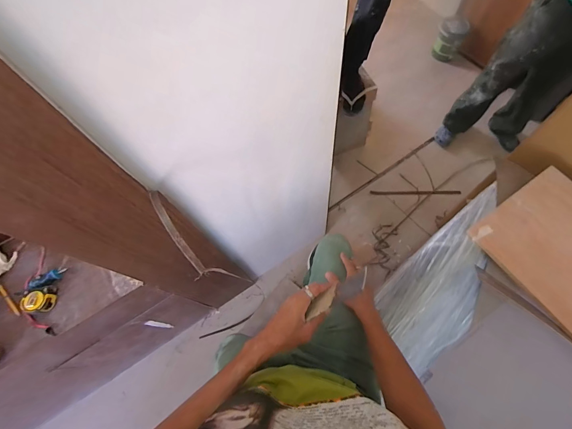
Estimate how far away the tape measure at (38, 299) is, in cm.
78.3
